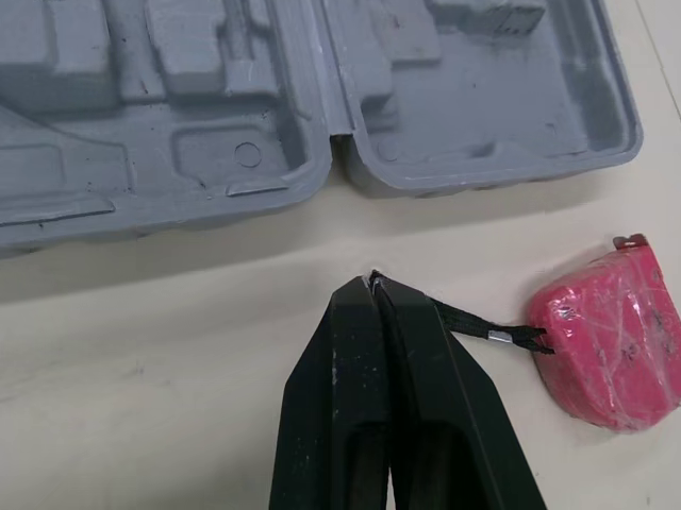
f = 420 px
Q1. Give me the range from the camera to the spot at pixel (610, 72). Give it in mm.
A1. 161

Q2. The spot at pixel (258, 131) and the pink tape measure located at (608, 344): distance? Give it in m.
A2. 0.139

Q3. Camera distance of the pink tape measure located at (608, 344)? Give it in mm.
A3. 145

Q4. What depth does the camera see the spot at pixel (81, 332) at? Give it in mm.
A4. 104

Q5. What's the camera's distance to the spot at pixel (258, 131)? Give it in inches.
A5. 4.8

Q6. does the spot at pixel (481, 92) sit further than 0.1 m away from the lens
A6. yes

